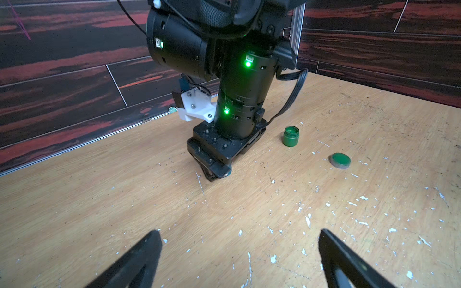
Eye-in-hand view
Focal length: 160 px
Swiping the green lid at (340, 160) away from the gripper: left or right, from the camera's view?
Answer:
Right
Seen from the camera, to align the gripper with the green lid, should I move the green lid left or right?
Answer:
Left
